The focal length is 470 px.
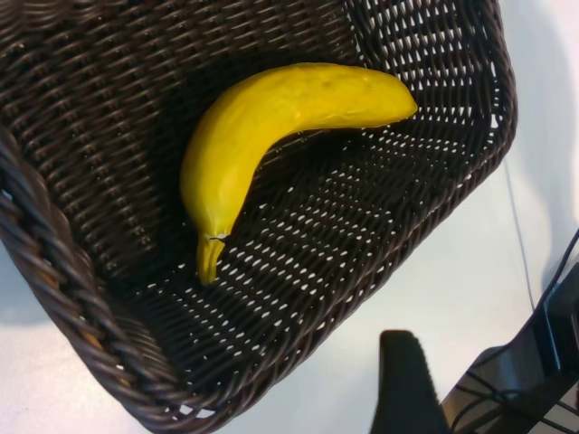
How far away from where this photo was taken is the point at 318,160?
386 mm

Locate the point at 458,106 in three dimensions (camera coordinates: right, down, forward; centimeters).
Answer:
(12.5, -7.8, 36.5)

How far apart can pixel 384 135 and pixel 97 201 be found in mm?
228

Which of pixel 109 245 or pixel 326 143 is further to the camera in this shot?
pixel 326 143

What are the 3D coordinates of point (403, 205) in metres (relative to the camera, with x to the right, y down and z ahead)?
(0.069, -0.001, 0.307)

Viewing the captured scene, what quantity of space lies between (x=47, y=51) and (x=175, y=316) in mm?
164

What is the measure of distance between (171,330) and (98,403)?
86 mm

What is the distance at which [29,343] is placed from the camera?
27.2 centimetres

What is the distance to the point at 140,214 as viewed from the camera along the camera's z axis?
0.988 ft

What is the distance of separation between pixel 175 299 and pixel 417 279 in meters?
0.309

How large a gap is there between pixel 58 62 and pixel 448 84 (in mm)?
270

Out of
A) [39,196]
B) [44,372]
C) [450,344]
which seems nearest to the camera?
[39,196]

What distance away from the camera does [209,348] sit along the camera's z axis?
251 millimetres

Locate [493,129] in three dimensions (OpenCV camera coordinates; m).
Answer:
(0.144, -0.056, 0.344)

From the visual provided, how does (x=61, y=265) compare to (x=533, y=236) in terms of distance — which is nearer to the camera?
(x=61, y=265)

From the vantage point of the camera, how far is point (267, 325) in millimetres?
260

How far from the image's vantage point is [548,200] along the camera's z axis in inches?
27.78

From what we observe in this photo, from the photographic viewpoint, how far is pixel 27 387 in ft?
0.896

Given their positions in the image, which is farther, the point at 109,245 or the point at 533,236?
the point at 533,236

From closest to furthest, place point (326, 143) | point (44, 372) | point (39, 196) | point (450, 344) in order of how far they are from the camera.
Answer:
1. point (39, 196)
2. point (44, 372)
3. point (326, 143)
4. point (450, 344)

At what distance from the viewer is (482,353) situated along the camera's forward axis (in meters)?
0.640

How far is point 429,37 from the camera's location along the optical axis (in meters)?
0.359

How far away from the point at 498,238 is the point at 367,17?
15.14 inches
